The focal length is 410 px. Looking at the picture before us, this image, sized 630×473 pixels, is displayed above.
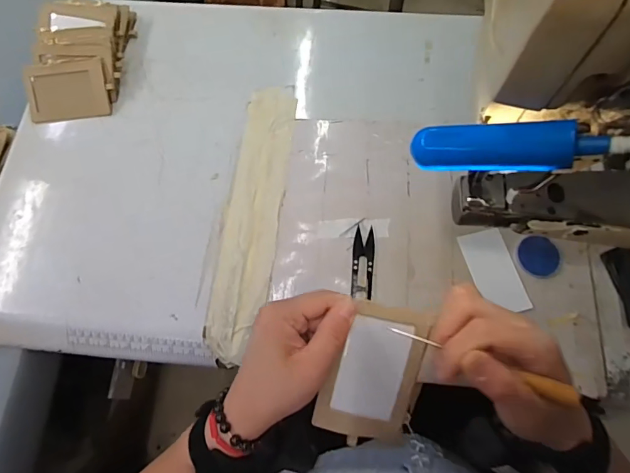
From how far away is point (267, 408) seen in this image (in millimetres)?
292

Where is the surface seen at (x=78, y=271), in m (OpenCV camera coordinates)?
(-0.284, 0.042, 0.483)

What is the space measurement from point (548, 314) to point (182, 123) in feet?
1.663

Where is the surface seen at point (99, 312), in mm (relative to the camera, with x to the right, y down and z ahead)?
(-252, 89, 472)

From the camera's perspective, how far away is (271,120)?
22.05 inches

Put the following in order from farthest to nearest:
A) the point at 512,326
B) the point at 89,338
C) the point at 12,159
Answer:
the point at 12,159
the point at 89,338
the point at 512,326

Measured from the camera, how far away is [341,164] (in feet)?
1.753

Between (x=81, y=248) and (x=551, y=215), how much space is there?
50.0 cm

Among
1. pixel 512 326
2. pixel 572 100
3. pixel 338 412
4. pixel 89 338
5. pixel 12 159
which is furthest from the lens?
pixel 12 159

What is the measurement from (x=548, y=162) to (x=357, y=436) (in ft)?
0.817

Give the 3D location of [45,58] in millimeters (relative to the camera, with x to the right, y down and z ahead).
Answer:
(-362, -239, 539)

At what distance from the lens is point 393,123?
1.811 ft

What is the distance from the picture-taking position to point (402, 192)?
0.518 meters

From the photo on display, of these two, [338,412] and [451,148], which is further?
[338,412]

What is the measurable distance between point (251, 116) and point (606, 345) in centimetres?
50.2

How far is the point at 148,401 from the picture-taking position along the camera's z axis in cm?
113.3

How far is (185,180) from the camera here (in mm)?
527

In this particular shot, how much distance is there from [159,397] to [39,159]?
32.91 inches

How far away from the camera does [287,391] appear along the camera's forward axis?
28.7 centimetres

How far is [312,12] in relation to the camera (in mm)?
619

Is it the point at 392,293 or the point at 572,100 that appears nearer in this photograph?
the point at 572,100

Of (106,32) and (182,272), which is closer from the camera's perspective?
(182,272)

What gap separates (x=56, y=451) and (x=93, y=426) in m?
0.073
